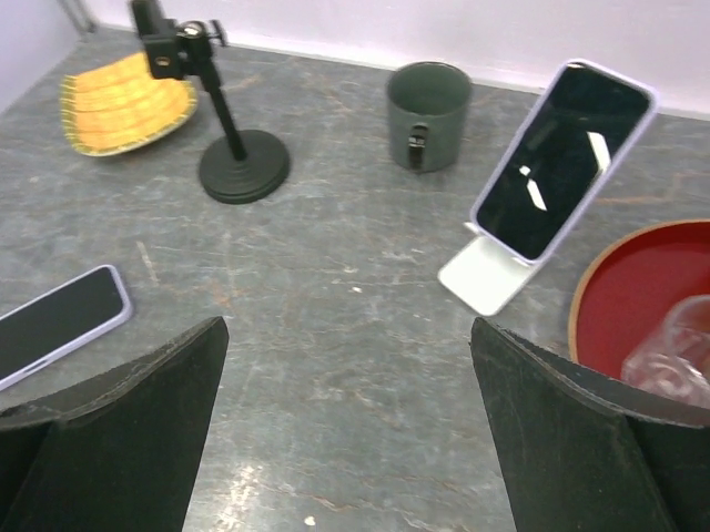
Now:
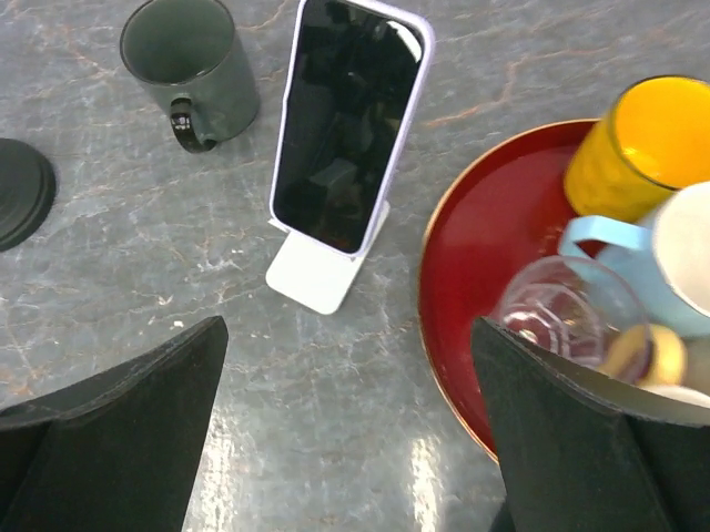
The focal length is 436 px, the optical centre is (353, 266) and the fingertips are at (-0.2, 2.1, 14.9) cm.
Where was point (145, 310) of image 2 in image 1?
[333, 273]
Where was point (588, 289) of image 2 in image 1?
out of view
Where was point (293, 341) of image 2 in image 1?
[449, 330]
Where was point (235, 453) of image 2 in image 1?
[379, 402]
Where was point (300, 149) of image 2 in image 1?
[519, 168]
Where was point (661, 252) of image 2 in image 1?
out of view
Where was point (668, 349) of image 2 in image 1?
out of view
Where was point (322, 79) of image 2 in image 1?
[556, 118]
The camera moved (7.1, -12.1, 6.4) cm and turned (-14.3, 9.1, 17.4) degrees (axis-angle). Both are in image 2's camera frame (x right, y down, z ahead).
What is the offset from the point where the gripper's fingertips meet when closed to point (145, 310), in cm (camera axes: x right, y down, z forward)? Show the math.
Same point in image 1: (333, 273)
Lens distortion: small
Without the rotation = (333, 273) rotated by (14.3, -9.1, -17.4) degrees = (248, 180)
Parallax in y = 180 - 310 = -130 px
Pixels from centre = 180 - 266 = -86 px
Depth = (focal length * move down - pixels from centre * move ahead) / parallax = (436 * (-12.1) - (-86) * 6.4) / (-130) = (-5275.6 - (-550.4)) / (-130) = -4725.2 / (-130) = 36.3 cm
Right of the camera = (x - centre x) * depth / focal length = (145 - 353) * 36.3 / 436 = -17.3 cm
Down from the camera = (y - centre y) * depth / focal length = (310 - 266) * 36.3 / 436 = 3.7 cm
From the fingertips = (right, down, depth) - fingertips = (-17.3, 3.7, 36.3) - (-0.2, 2.1, 14.9) = (-17.1, 1.6, 21.4) cm
Between the fingers? no
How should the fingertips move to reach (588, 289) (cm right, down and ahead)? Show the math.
Same point in image 1: out of view, so can't triangulate
Depth by eye: about 29.3 cm
Right of the camera: about 16.0 cm
Down from the camera: about 1.6 cm
From the fingertips = (right, down, depth) - fingertips = (16.0, 1.6, 29.3) - (-0.2, 2.1, 14.9) = (16.2, -0.5, 14.4) cm
Between the fingers? no
